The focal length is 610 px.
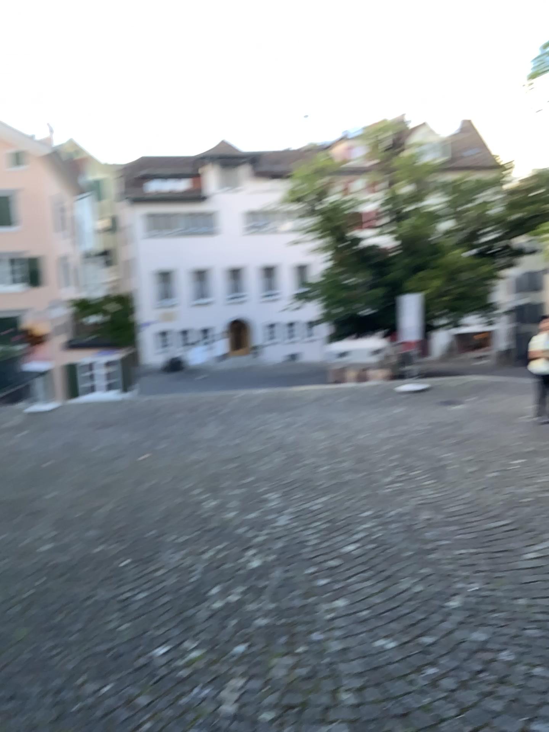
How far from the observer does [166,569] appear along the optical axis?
3648mm

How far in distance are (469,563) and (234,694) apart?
170 centimetres

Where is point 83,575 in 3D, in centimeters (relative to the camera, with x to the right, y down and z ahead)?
(-113, 129, 365)

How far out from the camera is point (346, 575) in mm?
3367

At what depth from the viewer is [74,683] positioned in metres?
2.45

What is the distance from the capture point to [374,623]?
9.09ft

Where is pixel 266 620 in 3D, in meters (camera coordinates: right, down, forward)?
(-0.03, 1.23, 2.86)

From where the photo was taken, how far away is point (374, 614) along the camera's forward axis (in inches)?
112

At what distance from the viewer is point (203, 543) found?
408 centimetres

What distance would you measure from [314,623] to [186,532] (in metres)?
1.74

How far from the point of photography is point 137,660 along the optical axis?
8.52ft

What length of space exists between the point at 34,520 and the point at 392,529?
111 inches

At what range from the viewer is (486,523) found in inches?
162

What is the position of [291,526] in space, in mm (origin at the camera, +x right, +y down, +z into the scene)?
(131, 1194, 4348)

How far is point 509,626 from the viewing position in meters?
2.67
